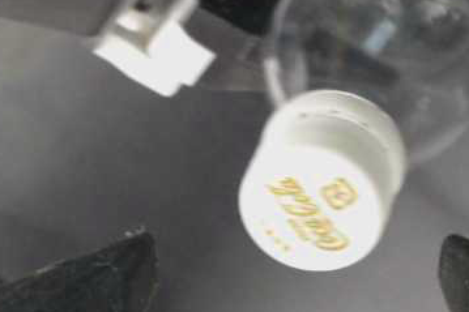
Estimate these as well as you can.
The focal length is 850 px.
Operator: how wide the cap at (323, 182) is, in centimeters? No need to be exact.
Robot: I'd put it at 3 centimeters.
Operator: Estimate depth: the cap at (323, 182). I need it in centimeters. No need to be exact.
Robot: Maybe 17 centimeters.
